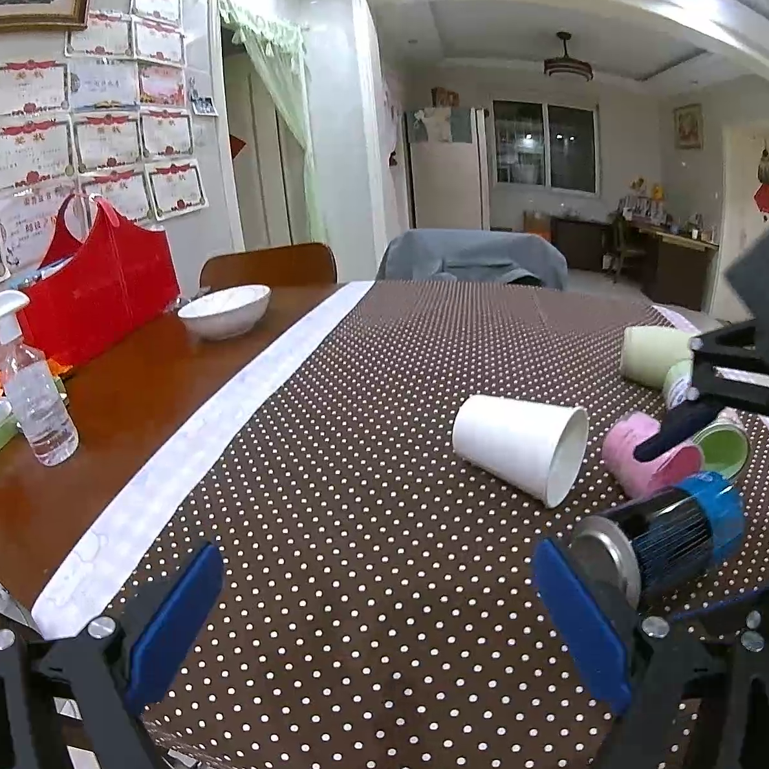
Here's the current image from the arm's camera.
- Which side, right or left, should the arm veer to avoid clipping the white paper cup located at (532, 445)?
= left
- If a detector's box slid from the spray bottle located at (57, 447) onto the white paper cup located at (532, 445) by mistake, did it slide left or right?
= right
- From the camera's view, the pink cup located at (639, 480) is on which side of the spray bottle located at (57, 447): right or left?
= right
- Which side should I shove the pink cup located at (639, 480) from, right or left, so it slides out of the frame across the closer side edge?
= left
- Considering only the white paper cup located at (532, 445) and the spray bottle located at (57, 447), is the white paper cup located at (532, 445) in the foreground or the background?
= the foreground
